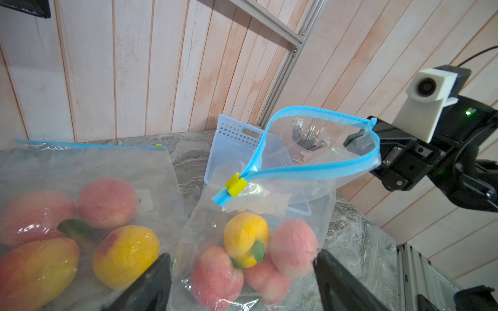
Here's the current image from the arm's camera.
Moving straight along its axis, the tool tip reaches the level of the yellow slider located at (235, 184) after 6.7 centimeters.
